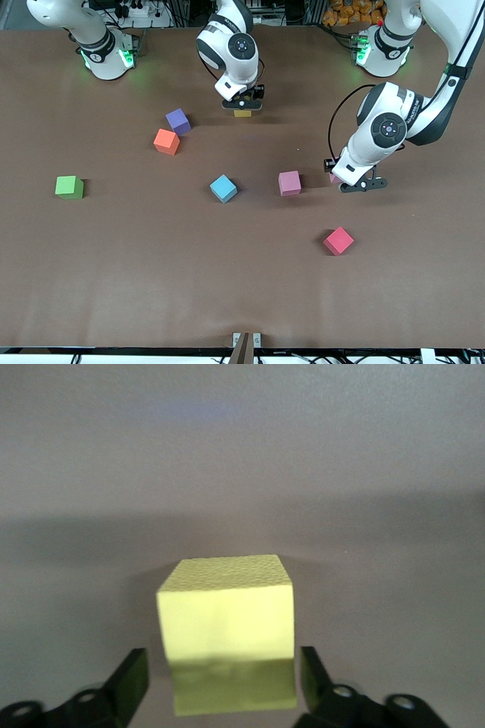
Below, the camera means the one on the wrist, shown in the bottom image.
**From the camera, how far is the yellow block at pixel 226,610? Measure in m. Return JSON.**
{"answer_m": 0.127}

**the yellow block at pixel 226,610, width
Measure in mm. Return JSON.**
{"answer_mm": 59}

